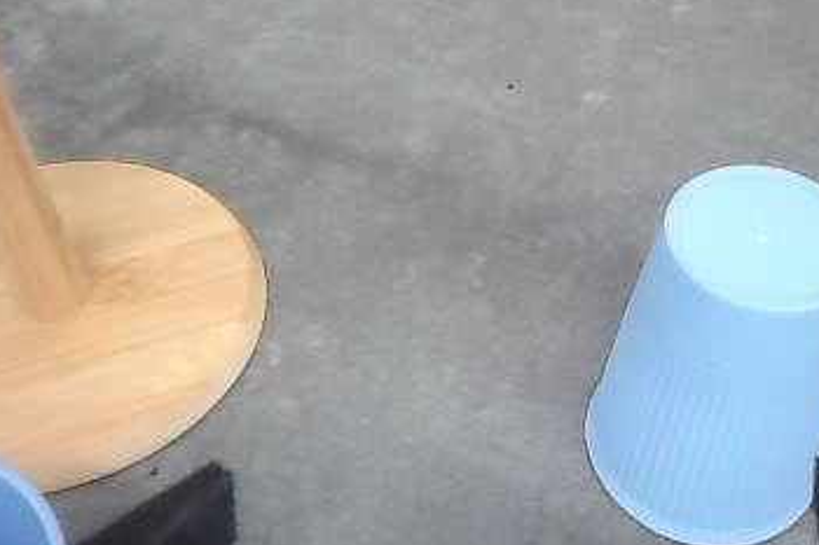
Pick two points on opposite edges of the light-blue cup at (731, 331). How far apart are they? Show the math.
True span ≈ 12.5 cm
Edge pixels: (677, 538), (775, 169)
Apparent span = sqrt((775 - 677)^2 + (538 - 169)^2) = 382 px
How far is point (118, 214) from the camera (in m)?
0.42
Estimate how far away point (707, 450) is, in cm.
31.6
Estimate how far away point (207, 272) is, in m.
0.40
